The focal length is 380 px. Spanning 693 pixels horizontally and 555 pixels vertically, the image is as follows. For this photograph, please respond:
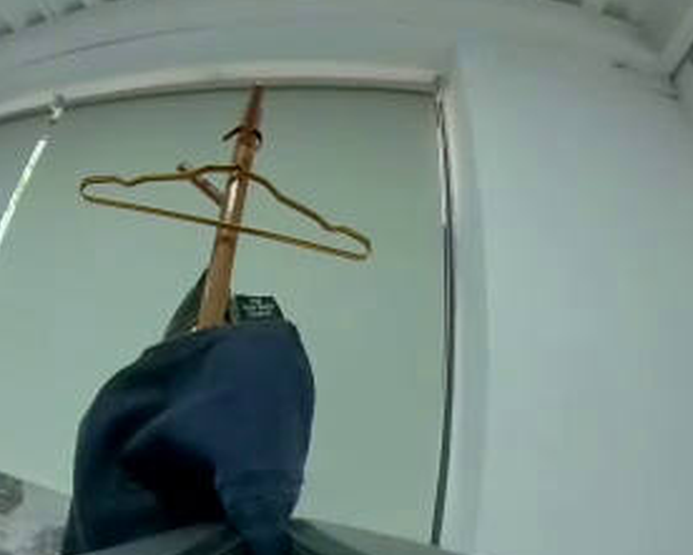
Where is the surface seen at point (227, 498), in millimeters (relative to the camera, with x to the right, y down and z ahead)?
(-30, 59, 87)

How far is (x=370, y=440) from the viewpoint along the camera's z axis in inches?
37.05

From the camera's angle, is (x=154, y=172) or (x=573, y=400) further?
(x=154, y=172)

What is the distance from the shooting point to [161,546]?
0.07 metres

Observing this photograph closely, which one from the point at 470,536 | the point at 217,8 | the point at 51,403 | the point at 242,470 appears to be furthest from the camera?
the point at 217,8

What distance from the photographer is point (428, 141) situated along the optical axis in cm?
141.1

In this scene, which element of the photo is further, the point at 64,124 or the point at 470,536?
the point at 64,124

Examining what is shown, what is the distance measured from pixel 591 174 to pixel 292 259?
0.94 m

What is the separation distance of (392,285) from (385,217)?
24.0 cm

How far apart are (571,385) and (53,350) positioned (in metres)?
1.49

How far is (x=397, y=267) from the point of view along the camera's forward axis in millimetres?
1172

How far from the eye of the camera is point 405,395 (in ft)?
3.29

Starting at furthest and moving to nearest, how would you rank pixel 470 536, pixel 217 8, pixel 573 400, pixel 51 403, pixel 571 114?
pixel 217 8 > pixel 571 114 > pixel 51 403 > pixel 573 400 > pixel 470 536

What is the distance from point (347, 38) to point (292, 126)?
419mm

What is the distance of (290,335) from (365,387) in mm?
918

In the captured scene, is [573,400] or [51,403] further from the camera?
[51,403]

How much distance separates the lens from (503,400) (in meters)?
0.80

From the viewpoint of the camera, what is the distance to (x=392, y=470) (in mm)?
911

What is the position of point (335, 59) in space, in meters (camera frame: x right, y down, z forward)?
(-0.020, -0.872, 1.463)

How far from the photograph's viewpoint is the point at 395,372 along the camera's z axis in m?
1.03

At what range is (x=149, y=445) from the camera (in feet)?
0.33

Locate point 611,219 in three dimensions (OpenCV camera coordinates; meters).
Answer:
(0.757, -0.181, 1.031)

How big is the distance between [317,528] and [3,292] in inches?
64.13
